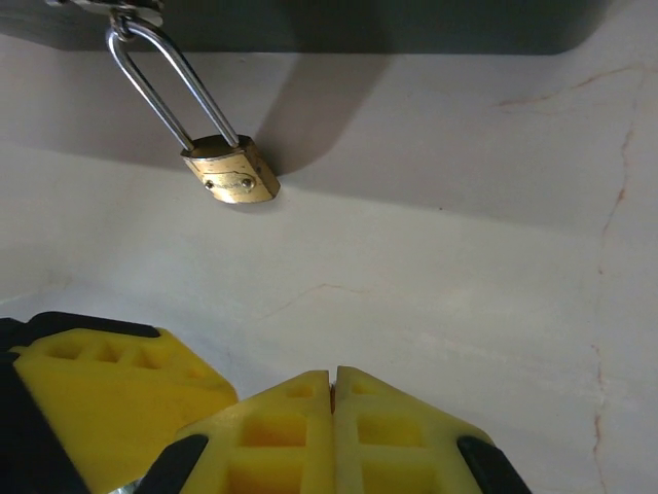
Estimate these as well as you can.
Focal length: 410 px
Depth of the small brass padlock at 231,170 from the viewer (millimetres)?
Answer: 146
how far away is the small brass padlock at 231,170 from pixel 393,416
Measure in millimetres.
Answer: 105
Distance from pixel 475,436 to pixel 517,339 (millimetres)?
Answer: 83
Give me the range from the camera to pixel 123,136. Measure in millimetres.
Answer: 194
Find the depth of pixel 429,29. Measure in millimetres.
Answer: 107
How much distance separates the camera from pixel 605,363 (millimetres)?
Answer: 126
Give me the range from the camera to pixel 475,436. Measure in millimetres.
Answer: 64
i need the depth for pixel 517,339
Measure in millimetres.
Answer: 136
